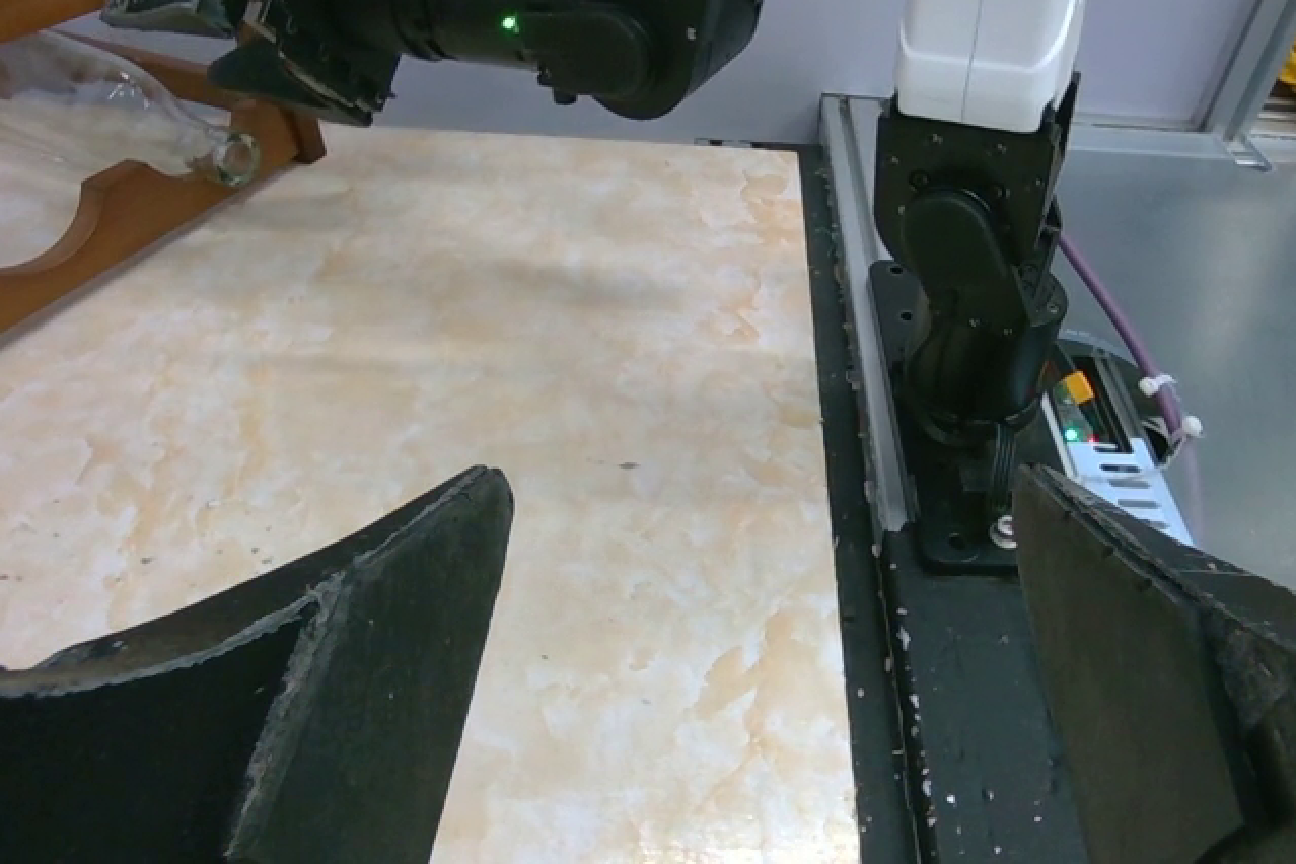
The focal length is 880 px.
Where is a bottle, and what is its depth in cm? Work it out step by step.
Location: (57, 94)
Endpoints: (58, 159), (97, 48)
Apparent size = sqrt((97 - 58)^2 + (159 - 48)^2) = 118 px
Physical size ≈ 7.0 cm
Distance from the camera = focal length * physical size / apparent size = 880 * 7.0 / 118 = 52.2 cm
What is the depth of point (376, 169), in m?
0.533
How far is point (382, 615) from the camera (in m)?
0.101
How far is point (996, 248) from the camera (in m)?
0.315
